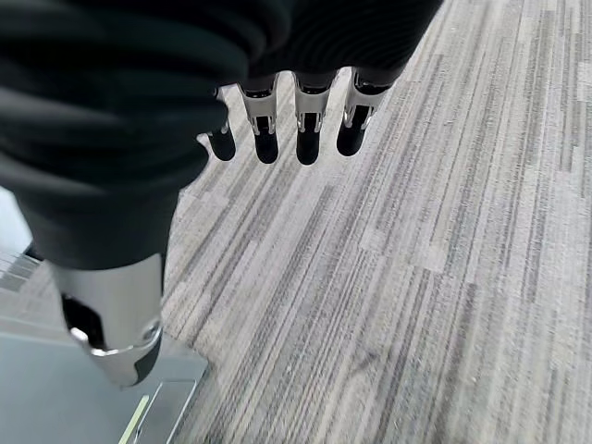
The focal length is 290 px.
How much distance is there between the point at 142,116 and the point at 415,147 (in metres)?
0.649

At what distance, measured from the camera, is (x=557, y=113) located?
1.856 feet

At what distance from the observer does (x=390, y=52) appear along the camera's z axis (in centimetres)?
8.2

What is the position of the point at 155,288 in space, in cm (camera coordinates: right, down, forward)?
(-3.0, 1.2, 6.9)

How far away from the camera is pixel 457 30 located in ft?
2.430

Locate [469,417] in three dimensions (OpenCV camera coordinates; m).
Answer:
(0.244, 0.236, 0.378)

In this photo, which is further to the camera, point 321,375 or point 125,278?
point 321,375

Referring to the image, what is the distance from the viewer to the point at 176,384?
39.7cm

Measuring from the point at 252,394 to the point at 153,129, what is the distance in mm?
461

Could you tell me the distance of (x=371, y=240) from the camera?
0.515 meters

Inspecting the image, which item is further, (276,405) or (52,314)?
(276,405)

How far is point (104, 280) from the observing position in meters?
0.058

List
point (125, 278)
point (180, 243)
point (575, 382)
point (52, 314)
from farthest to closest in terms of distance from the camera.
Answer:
point (180, 243) → point (575, 382) → point (52, 314) → point (125, 278)

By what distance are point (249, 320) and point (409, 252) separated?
293mm

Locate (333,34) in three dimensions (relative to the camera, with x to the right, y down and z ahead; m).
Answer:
(0.013, -0.049, 0.071)

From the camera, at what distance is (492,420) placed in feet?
1.221

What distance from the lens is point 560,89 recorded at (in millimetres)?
590

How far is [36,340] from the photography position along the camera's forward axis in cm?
21.9

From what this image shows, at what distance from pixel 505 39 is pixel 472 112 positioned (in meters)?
0.263

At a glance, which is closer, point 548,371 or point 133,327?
point 133,327

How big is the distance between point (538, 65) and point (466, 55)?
0.149 metres

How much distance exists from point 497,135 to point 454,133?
0.245ft

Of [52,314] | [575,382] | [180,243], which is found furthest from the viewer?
[180,243]
